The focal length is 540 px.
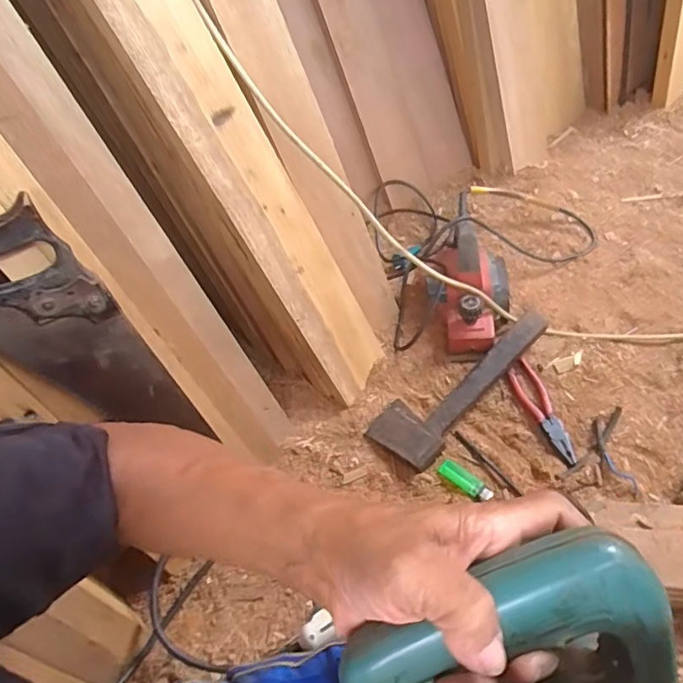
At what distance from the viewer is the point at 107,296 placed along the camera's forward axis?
1.859 feet

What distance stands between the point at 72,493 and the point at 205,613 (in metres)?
0.471

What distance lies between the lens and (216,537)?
348 millimetres

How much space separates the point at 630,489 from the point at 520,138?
76.7 cm

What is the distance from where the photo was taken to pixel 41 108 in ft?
1.653

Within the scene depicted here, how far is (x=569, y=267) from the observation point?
3.242 feet

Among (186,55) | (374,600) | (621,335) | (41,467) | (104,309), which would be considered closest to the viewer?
(374,600)

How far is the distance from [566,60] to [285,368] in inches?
39.54

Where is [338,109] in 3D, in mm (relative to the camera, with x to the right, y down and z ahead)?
(0, -458, 1040)

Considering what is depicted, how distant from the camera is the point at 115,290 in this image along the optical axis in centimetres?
59.2

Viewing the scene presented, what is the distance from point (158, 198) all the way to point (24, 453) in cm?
55.3

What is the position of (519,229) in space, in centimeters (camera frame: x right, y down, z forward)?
(37.7, -23.7, 108.1)

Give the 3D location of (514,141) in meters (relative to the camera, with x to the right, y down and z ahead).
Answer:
(0.381, -0.435, 1.109)

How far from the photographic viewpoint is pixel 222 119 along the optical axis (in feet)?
2.189

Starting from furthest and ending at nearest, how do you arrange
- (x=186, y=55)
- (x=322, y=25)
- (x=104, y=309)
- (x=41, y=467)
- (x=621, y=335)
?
1. (x=322, y=25)
2. (x=621, y=335)
3. (x=186, y=55)
4. (x=104, y=309)
5. (x=41, y=467)

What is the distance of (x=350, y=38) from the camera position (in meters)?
1.057

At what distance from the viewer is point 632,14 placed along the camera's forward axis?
4.021 feet

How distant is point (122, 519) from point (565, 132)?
127.3cm

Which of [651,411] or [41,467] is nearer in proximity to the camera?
[41,467]

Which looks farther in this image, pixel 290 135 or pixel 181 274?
pixel 290 135

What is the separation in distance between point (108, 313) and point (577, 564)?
1.634ft

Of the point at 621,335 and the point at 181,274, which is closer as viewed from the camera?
the point at 181,274

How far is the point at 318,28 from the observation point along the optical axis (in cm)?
98.6
